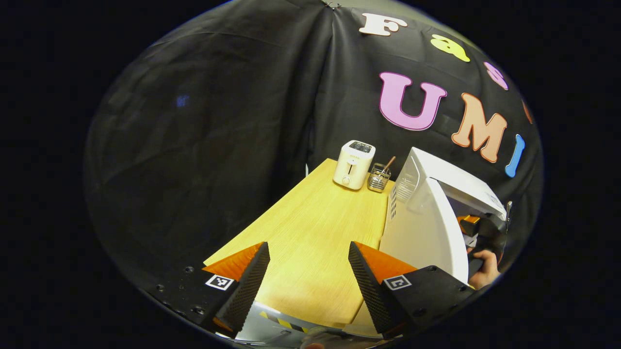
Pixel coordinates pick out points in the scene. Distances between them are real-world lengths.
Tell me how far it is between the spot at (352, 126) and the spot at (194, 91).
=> 73.5 cm
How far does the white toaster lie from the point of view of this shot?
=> 55.2 cm
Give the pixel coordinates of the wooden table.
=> (310, 232)
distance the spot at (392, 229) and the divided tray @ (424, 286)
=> divided tray not found
